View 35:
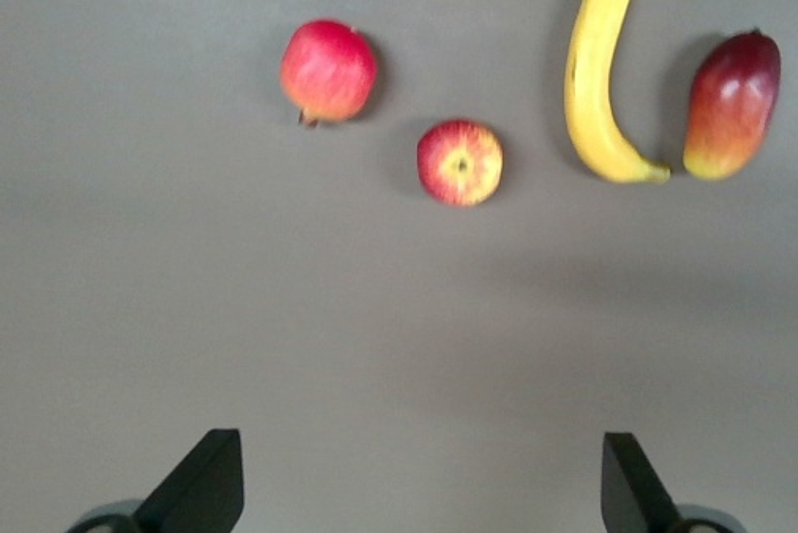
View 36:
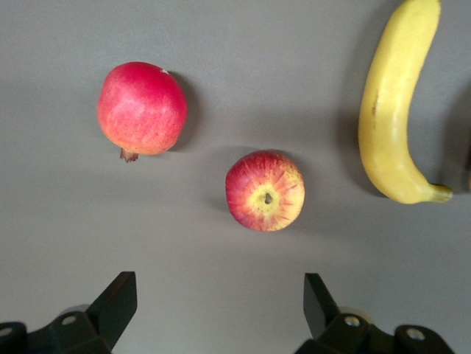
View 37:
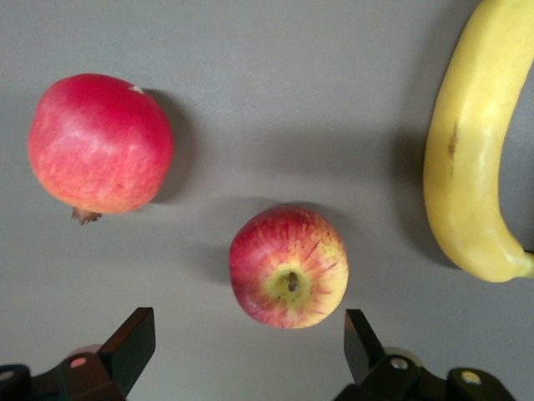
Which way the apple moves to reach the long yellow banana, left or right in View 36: right.
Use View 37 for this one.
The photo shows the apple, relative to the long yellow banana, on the left.
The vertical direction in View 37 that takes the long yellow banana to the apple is down.
